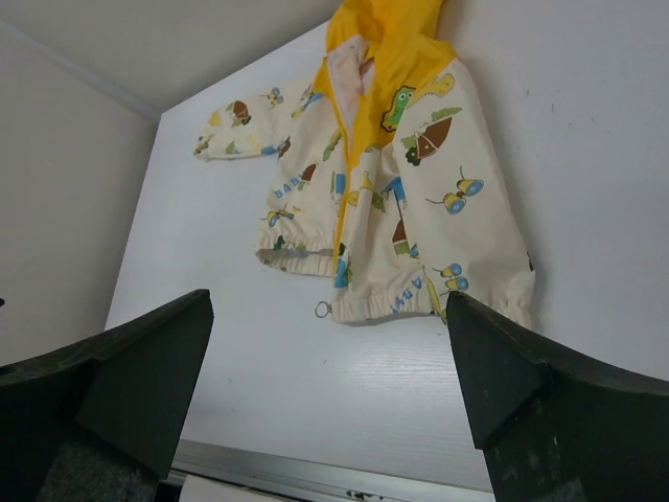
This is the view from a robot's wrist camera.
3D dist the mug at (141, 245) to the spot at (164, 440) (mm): Not in this picture.
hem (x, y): (418, 303)
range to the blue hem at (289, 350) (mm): Not visible.
